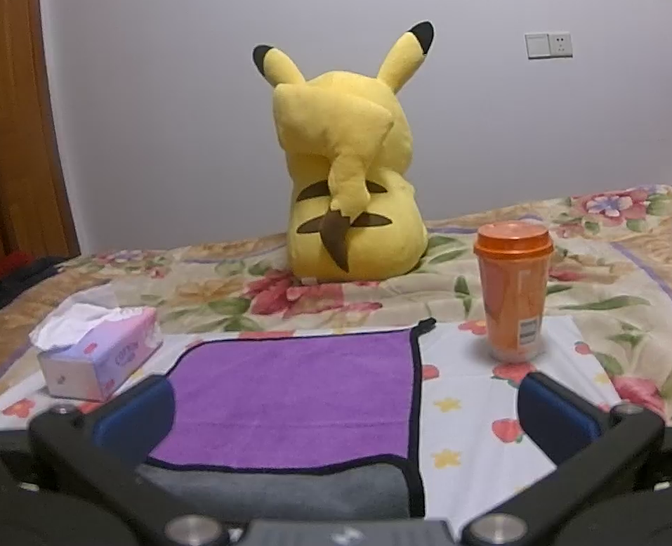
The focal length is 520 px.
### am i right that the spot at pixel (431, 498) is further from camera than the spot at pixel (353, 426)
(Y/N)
N

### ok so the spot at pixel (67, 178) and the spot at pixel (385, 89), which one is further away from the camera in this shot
spot at pixel (67, 178)

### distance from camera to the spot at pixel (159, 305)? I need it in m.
0.91

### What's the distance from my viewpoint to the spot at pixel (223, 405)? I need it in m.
0.50

